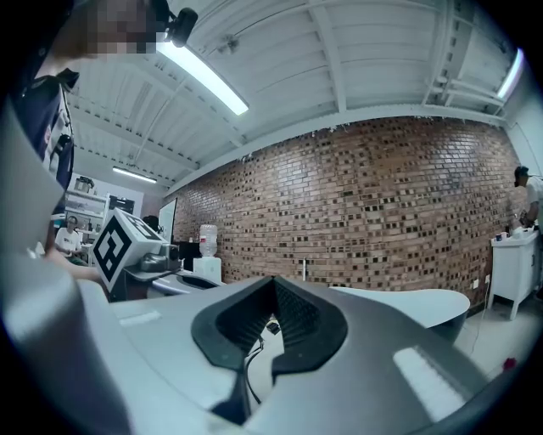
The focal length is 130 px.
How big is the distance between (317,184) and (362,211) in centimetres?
52.6

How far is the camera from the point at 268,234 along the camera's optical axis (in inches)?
58.28

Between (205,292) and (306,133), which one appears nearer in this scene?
(205,292)

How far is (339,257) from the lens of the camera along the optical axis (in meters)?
1.097

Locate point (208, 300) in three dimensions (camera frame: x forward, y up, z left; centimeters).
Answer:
(5.9, -4.8, 3.7)

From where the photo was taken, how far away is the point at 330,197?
4.035 ft

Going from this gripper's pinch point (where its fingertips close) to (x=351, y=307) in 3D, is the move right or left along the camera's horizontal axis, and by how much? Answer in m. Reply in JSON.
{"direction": "right", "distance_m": 0.048}

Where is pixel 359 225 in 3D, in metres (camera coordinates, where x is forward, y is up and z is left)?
(1.064, -0.103, -0.789)

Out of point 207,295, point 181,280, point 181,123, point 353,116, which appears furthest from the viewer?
point 181,123

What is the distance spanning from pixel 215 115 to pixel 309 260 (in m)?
2.250

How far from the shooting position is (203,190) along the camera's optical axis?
228.7cm

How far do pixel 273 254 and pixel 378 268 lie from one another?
1.070 m

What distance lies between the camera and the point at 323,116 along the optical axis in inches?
55.04

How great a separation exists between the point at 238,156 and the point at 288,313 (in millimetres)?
2229

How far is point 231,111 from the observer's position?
150.3 centimetres

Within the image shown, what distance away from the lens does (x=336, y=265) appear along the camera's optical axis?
1097mm

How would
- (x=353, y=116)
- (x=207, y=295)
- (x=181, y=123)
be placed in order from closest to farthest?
(x=207, y=295) < (x=353, y=116) < (x=181, y=123)

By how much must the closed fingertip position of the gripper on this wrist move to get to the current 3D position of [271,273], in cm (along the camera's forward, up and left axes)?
(127.2, -61.4, 2.3)

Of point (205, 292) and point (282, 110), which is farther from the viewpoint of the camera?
point (282, 110)

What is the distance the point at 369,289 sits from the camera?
36.01 inches

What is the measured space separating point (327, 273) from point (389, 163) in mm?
1278

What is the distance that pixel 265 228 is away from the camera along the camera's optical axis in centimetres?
151.2

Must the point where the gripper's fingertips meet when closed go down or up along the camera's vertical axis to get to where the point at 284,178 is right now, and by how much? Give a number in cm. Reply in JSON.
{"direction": "up", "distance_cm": 48.2}

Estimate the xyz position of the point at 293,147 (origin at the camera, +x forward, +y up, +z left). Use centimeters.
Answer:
(152.2, 86.0, -24.9)

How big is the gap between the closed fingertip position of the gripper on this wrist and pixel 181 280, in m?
0.099

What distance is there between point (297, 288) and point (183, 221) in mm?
3160

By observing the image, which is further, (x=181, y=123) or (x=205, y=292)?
(x=181, y=123)
